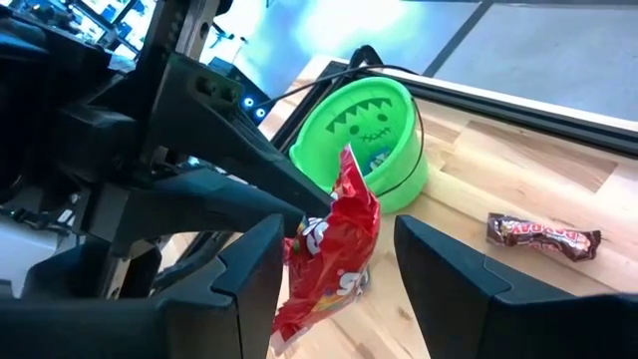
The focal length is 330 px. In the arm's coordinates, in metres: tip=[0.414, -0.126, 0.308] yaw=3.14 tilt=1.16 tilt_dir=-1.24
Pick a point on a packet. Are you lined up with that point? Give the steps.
Packet: pixel (334, 244)
Going straight down, the gripper lands at: (348, 232)
Gap right in the picture: about -0.001 m
Gap up in the picture: about -0.007 m
Picture right, in the arm's axes = (cos(yaw), sin(yaw)) = (cos(3.14), sin(3.14)) = (-1.000, 0.002)
Picture up, in the arm's axes = (-sin(yaw), cos(yaw)) = (-0.002, -1.000)
Move = gap right * picture right + gap up * picture up = -0.001 * (-1.000, 0.002) + (-0.007) * (-0.002, -1.000) = (0.001, 0.007) m
Target = tip + move = (0.414, -0.126) + (0.001, 0.007) = (0.415, -0.119) m
Distance to move = sqrt(0.001^2 + 0.007^2) = 0.007 m
Lined up (within 0.02 m)? 0.007 < 0.02, so yes
